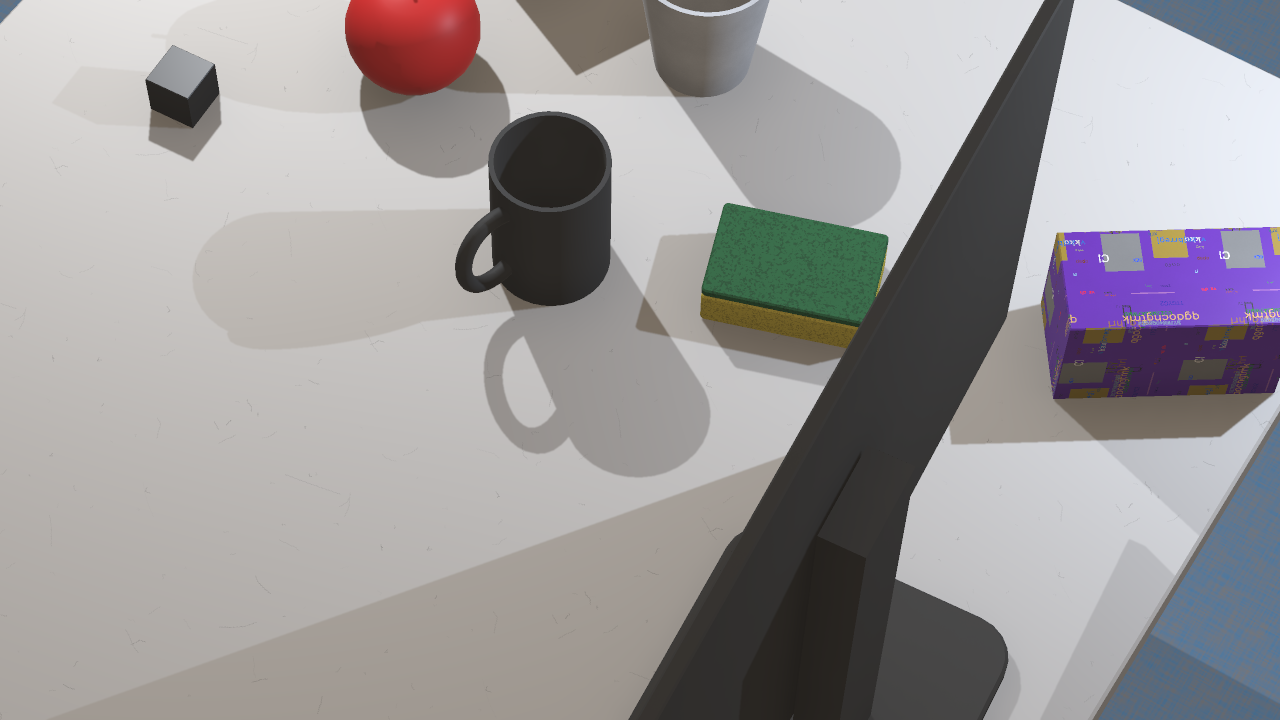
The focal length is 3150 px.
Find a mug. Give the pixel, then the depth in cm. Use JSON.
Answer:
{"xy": [541, 237], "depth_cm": 179.2}

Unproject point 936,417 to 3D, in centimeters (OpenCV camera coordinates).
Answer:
(15.7, 3.0, 166.5)

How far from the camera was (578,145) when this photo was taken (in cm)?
182.3

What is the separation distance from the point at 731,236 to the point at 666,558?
0.203 m

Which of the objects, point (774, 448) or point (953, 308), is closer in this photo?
point (953, 308)

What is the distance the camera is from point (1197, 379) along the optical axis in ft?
5.942

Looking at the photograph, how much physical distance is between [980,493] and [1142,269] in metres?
0.157

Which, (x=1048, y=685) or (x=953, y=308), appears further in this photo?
(x=1048, y=685)

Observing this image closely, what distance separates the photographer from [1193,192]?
1903 mm

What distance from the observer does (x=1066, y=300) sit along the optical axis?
1770 millimetres

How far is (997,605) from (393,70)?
48.3 cm

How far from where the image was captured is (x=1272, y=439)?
277.0 cm

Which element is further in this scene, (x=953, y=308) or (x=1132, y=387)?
(x=1132, y=387)

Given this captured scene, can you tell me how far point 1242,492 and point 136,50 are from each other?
119.4 cm

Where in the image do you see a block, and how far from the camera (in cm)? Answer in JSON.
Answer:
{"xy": [182, 86], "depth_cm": 189.5}

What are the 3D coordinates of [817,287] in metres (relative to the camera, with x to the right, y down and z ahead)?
(0.103, -0.042, 1.824)

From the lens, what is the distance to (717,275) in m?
1.827

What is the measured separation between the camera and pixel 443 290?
1.857m

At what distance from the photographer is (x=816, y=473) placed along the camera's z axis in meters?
1.393
